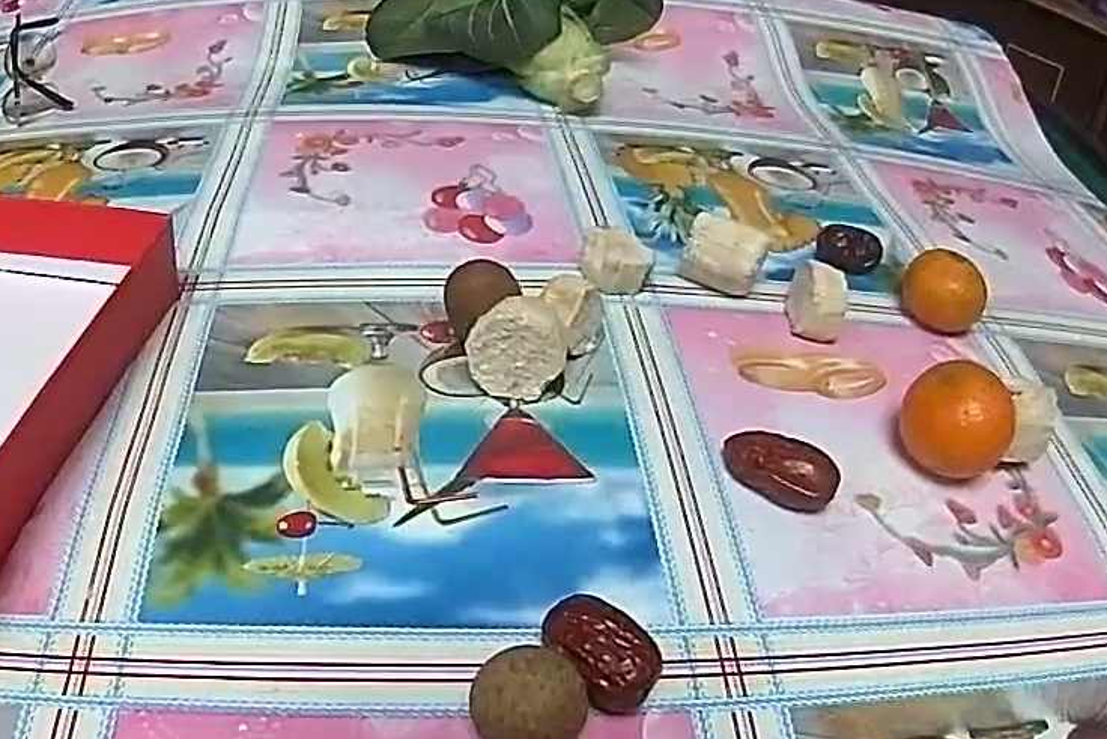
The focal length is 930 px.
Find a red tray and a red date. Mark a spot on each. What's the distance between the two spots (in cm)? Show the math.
Red tray: pixel (54, 444), depth ≈ 22.0 cm
Red date: pixel (603, 655), depth ≈ 17.9 cm
Offset across the image ≈ 13.6 cm
Depth offset = 22.0 - 17.9 = 4.1 cm
Distance = √(offset across the image² + depth offset²) = √(13.6² + 4.1²) = 14.2 cm
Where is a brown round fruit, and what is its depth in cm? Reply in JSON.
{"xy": [528, 700], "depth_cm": 16.8}
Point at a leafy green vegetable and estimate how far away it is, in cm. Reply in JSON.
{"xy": [521, 0], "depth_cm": 38.3}
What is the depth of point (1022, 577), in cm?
21.3
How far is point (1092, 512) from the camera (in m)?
0.23
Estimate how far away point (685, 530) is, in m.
0.22
